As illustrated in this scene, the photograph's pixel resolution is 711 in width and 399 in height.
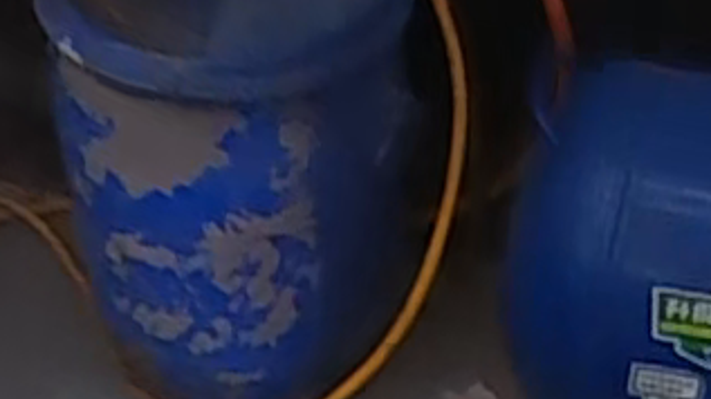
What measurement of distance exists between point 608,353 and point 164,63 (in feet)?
2.052

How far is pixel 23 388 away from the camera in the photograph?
1.659 metres

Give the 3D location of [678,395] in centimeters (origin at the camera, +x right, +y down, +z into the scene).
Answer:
(31.3, 19.0, 122.5)

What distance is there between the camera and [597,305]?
4.781 feet

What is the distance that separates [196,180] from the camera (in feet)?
4.436

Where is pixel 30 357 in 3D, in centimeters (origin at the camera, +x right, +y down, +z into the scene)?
(-41.9, 20.5, 169.3)

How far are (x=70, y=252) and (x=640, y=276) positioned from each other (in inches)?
34.56

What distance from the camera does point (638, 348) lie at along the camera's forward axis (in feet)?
4.932

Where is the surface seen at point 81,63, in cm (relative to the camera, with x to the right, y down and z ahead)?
(-28.2, -14.0, 136.5)

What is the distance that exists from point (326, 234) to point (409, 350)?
29.7cm

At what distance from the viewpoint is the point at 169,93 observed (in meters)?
1.313

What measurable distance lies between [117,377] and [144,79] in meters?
0.529

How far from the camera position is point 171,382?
165.0 cm

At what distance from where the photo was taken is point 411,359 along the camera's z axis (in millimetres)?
1673

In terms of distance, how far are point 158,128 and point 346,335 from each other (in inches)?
15.31

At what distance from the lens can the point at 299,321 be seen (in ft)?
4.975

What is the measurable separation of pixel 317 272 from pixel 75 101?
32.2cm

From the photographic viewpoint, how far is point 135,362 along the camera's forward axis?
168.7 cm
